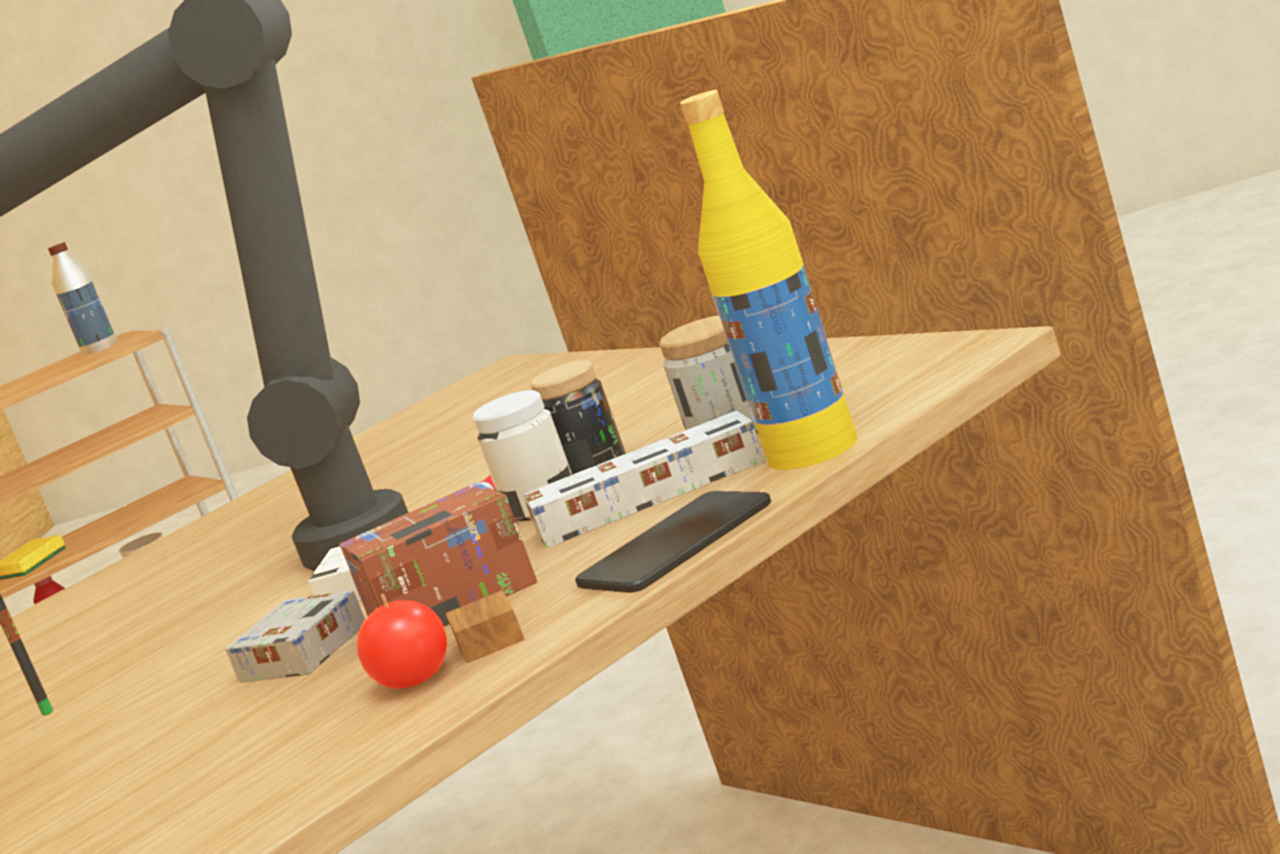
* **Distance (the box at pixel (296, 637), the block at pixel (485, 626)) (feet):** 0.6
* **more remote of the jar at pixel (580, 414) and the box at pixel (296, 637):** jar
* **distance from camera to the surface at (195, 608) (feet):** 5.6
* **lens-to-block at pixel (485, 626) distance (feet):** 4.5
* **3D distance between the jar at pixel (580, 414) and the surface at (347, 76) (feet):** 10.8
* **the surface at (347, 76) camera range (feet):** 15.7
* **depth reading for the surface at (801, 414) (feet):** 5.0
